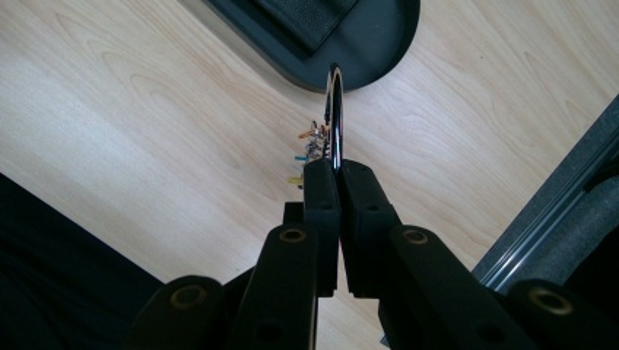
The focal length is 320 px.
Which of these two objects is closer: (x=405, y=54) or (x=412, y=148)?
(x=405, y=54)

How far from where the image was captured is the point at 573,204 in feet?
4.090

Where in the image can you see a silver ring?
(335,110)

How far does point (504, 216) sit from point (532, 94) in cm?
14.0

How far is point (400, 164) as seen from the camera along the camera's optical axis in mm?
333

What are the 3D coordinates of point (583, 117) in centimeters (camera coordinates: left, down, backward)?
(-31.6, -6.7, -36.1)

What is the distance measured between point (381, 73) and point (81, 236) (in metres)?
0.326

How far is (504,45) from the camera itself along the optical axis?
335 mm

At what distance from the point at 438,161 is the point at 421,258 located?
30.0cm

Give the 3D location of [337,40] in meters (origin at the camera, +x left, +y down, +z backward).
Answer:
(-0.029, -0.131, -0.304)

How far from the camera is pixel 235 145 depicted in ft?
1.000

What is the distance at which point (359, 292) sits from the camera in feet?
0.280

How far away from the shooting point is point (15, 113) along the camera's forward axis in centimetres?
27.3

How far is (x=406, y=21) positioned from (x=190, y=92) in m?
0.216

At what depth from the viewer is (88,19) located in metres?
0.272

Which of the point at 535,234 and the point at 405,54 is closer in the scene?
the point at 405,54

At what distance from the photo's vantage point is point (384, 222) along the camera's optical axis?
8.1 cm

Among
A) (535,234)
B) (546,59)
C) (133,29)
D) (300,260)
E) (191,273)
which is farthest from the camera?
(535,234)
